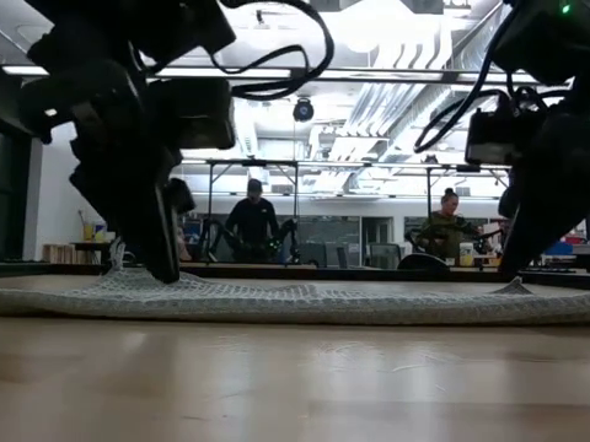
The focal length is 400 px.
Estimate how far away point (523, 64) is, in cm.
33.4
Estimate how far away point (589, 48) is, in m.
0.308
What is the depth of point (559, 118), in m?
0.262
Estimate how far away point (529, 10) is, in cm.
31.4
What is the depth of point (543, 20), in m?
0.304
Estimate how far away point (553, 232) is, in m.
0.312
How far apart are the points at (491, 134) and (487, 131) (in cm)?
0.6
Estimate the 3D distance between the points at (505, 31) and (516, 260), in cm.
19.1
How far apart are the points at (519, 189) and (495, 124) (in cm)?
5.6
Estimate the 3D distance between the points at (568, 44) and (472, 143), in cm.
9.6
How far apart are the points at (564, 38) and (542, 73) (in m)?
0.029
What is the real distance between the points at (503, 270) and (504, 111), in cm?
13.1
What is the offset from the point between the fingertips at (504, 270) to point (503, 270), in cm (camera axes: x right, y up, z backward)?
-0.3, 0.0, 0.3
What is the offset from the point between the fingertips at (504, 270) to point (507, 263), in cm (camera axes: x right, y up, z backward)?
-0.1, 0.7, 0.5
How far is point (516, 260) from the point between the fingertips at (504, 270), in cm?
1.3
